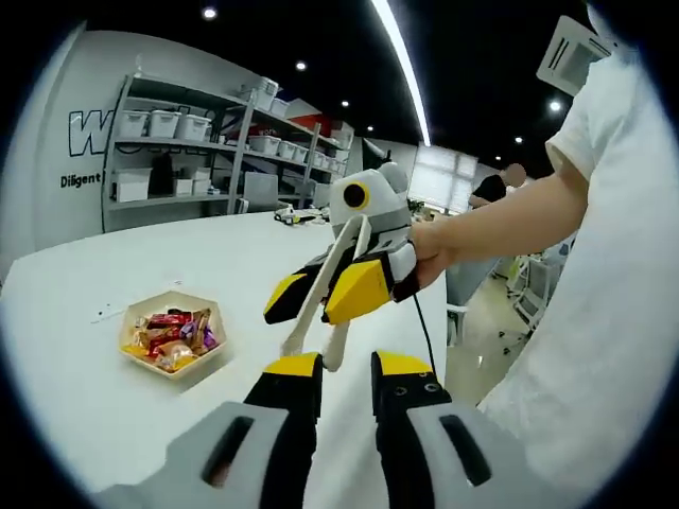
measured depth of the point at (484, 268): 0.85 m
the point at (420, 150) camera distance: 5.26 m
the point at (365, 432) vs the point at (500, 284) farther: the point at (500, 284)
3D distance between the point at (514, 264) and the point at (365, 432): 4.94 m
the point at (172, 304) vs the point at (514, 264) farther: the point at (514, 264)
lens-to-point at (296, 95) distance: 3.43 m
